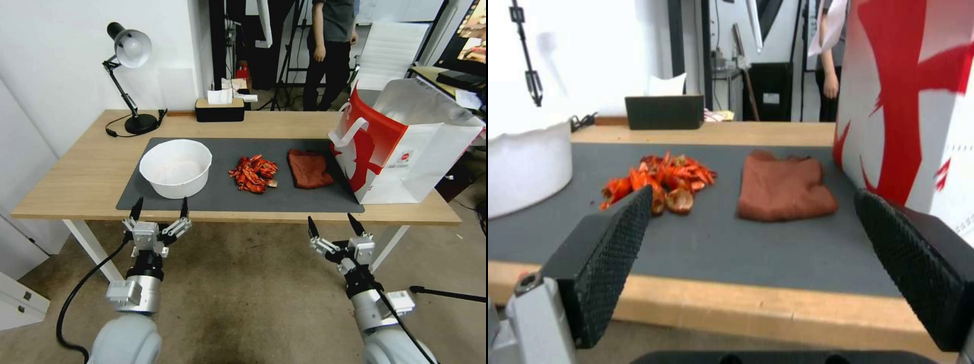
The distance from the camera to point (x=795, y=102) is 108.9 inches.
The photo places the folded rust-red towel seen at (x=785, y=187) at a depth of 13.8 inches.
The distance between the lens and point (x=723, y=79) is 72.8 inches.
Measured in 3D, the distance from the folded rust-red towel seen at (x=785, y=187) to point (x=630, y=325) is 9.0 inches.
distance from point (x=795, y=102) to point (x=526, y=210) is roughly 106.4 inches
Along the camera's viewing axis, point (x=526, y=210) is 14.6 inches out.
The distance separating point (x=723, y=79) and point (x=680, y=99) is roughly 45.8 inches.
